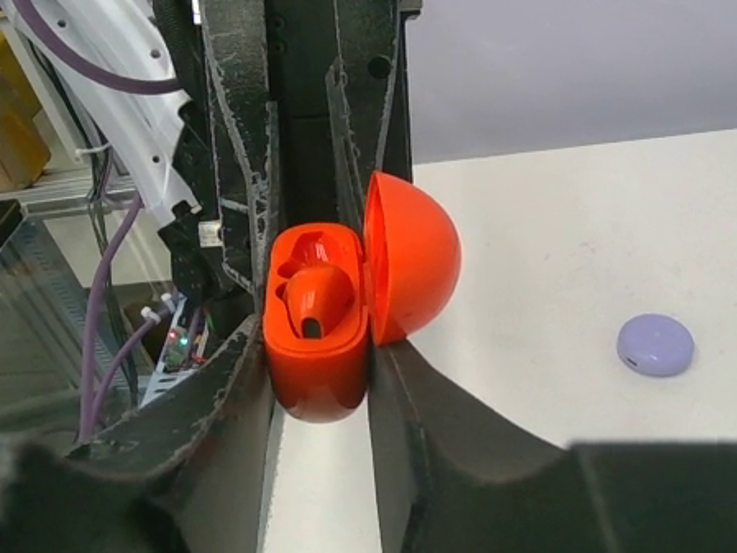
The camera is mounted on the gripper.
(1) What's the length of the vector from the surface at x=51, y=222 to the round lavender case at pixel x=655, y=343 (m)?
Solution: 0.747 metres.
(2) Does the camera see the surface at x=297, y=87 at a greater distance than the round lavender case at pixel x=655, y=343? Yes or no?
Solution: No.
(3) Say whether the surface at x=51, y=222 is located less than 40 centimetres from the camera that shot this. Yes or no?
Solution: No.
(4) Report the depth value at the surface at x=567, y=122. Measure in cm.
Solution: 76.8 centimetres.
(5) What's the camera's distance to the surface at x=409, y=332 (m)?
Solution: 0.126 metres.
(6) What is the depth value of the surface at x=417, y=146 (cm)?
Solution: 79.8 centimetres.
